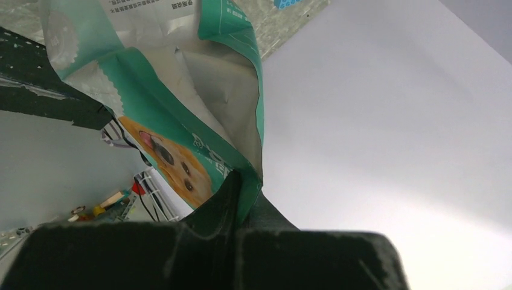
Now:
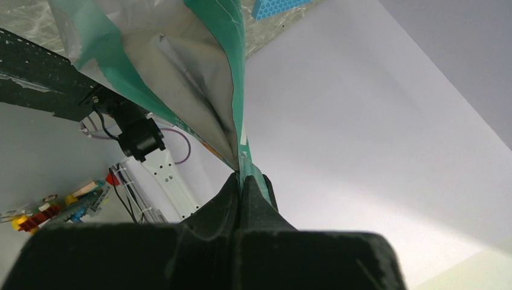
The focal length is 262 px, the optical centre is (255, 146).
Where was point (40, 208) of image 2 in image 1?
[69, 220]
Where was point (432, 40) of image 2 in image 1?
[483, 15]
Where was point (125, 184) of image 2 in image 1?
[151, 193]
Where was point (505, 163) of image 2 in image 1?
out of view
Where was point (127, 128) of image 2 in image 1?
moved
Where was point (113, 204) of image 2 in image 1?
[140, 214]
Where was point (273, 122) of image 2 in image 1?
[301, 121]
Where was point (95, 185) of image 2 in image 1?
[122, 195]
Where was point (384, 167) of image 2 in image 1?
[432, 163]
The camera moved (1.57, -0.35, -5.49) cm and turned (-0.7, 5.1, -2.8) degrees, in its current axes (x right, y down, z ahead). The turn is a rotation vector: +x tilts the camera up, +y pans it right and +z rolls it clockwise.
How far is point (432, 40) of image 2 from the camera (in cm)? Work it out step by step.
Same point in image 1: (483, 15)
Lens distortion: small
Corrected for the turn = (483, 15) rotated by (0.7, -5.1, 2.8) degrees = (452, 30)
Shift in x = 452 - 432 = 20 px
Pixels from centre = 452 - 255 = 197 px
Depth = (focal length × move right - pixels from centre × move ahead) / shift = (262 × 1.57 - 197 × (-5.49)) / 20 = (411.34 - (-1081.53)) / 20 = 1492.87 / 20 = 74.6 cm
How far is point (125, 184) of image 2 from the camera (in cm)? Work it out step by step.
Same point in image 1: (151, 193)
Lens distortion: small
Corrected for the turn = (151, 193) rotated by (0.7, -5.1, 2.8) degrees = (121, 186)
Shift in x = 121 - 125 = -4 px, too small to triangulate
Estimated depth ≈ 87.8 cm
